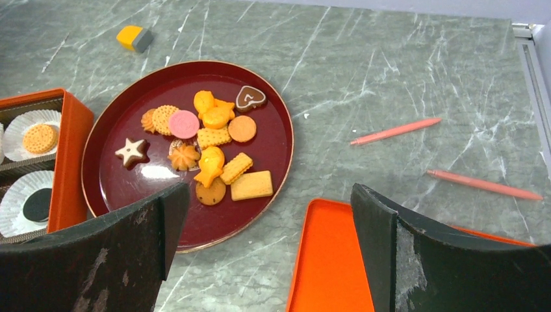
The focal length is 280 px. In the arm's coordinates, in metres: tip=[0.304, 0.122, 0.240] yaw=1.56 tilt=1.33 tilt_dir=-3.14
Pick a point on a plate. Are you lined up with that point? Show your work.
Plate: pixel (270, 149)
Where the gripper would land if lowered straight down: (290, 251)
Offset right in the picture ≈ -0.027 m
Offset up in the picture ≈ 0.141 m
Picture right, in the arm's axes = (cos(yaw), sin(yaw)) = (cos(1.56), sin(1.56)) = (0.011, 1.000)
Picture up, in the arm's axes = (-sin(yaw), cos(yaw)) = (-1.000, 0.011)
Move = offset right × picture right + offset up × picture up = -0.027 × (0.011, 1.000) + 0.141 × (-1.000, 0.011) = (-0.141, -0.025) m
Target = tip + move = (0.304, 0.122) + (-0.141, -0.025) = (0.163, 0.097) m
Length of the move = √((-0.141)² + (-0.025)²) = 0.143 m
Lined up (within 0.02 m)? 0.143 ≥ 0.02, so no
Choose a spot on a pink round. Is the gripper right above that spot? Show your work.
Pink round: pixel (183, 123)
Where the gripper would land if lowered straight down: (290, 251)
Offset right in the picture ≈ -0.154 m
Offset up in the picture ≈ 0.178 m
Picture right, in the arm's axes = (cos(yaw), sin(yaw)) = (cos(1.56), sin(1.56)) = (0.011, 1.000)
Picture up, in the arm's axes = (-sin(yaw), cos(yaw)) = (-1.000, 0.011)
Move = offset right × picture right + offset up × picture up = -0.154 × (0.011, 1.000) + 0.178 × (-1.000, 0.011) = (-0.180, -0.152) m
Target = tip + move = (0.304, 0.122) + (-0.180, -0.152) = (0.124, -0.030) m
Length of the move = √((-0.180)² + (-0.152)²) = 0.236 m
Lined up (within 0.02 m)? 0.236 ≥ 0.02, so no
